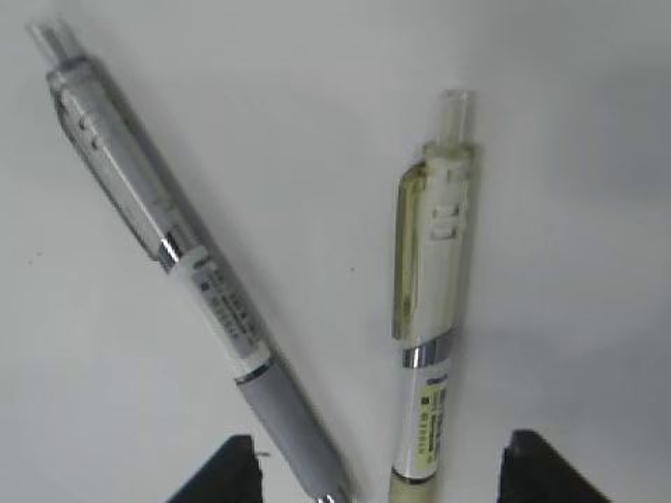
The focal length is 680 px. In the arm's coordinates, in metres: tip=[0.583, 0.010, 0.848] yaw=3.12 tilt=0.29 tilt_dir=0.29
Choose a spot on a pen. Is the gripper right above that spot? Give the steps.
Pen: at (431, 213)
Going straight down, the gripper lands at: (425, 327)
Gap right in the image ≈ -0.001 m
Gap up in the image ≈ 0.027 m
Image right, in the arm's axes = (cos(yaw), sin(yaw)) = (cos(3.12), sin(3.12)) = (-1.000, 0.022)
Image up, in the arm's axes = (-sin(yaw), cos(yaw)) = (-0.022, -1.000)
Move = gap right * image right + gap up * image up = -0.001 * (-1.000, 0.022) + 0.027 * (-0.022, -1.000) = (0.000, -0.027) m
Goal = tip + move = (0.583, 0.010) + (0.000, -0.027) = (0.583, -0.017) m
Distance to move = sqrt(0.000^2 + (-0.027)^2) = 0.027 m
Lined up (within 0.02 m)? 0.027 >= 0.02, so no
